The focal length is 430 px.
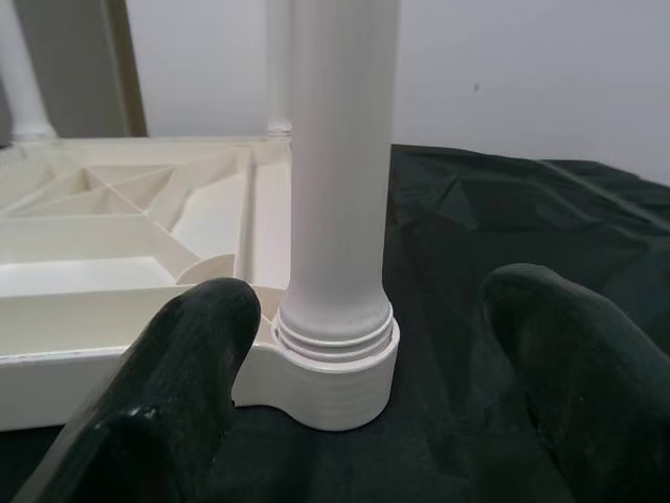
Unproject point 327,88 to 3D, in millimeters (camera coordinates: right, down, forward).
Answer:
(-1, -50, 136)

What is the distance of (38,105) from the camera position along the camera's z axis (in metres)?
0.472

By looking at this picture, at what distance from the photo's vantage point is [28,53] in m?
0.465

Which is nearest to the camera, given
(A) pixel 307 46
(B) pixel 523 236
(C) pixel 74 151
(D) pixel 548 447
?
(D) pixel 548 447

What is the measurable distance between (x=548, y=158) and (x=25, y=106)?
702mm

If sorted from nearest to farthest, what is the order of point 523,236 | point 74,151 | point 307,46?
point 307,46 → point 523,236 → point 74,151

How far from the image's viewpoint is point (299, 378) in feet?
0.532

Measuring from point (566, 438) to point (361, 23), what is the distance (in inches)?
4.73

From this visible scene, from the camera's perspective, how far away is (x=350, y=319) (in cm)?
16.6

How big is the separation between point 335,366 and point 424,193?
332mm

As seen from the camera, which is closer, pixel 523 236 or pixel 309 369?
pixel 309 369

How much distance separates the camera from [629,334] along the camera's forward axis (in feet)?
0.210

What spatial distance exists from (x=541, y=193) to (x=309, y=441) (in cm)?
44.2

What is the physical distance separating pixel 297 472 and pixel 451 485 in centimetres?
5.3

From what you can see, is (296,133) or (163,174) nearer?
(296,133)

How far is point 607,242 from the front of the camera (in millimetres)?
350

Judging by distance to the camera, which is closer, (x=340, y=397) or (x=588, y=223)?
(x=340, y=397)

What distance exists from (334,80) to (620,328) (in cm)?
10.5

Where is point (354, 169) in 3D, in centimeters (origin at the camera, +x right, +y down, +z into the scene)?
(0.8, -2.5, 14.4)

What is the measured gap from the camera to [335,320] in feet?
0.543

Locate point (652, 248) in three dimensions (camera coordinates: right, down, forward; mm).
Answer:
(264, 4, 341)

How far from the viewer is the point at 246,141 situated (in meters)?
0.587

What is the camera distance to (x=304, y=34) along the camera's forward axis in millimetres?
135
